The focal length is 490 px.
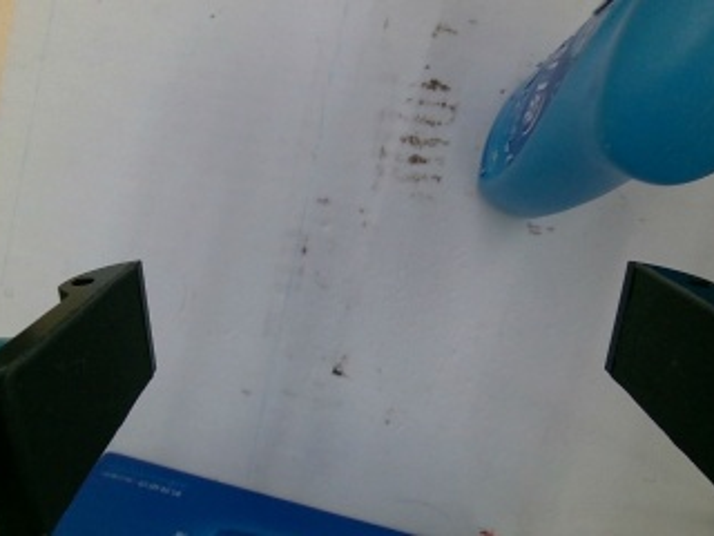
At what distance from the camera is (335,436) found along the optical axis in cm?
29.5

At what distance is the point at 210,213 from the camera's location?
0.959 ft

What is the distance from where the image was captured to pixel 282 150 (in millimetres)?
291

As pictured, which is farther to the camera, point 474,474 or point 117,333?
point 474,474

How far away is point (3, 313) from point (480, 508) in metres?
0.320

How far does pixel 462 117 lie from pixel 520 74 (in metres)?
0.042

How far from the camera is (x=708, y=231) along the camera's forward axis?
0.292 m

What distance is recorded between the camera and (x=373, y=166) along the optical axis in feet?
0.956

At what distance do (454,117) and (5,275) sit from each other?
0.294 metres

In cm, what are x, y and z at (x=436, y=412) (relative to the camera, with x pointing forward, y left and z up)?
(29.4, -4.7, -8.7)

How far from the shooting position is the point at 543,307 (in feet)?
0.960

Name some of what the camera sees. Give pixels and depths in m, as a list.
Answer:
- blue bottle (632,101): 0.137 m

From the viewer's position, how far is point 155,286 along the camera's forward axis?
29.4cm

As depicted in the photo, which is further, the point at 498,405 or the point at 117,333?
the point at 498,405

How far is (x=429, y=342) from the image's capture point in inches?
11.55

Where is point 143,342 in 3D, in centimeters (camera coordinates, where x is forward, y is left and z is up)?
(9.5, 4.3, -1.5)

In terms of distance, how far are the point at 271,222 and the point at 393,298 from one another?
0.087m
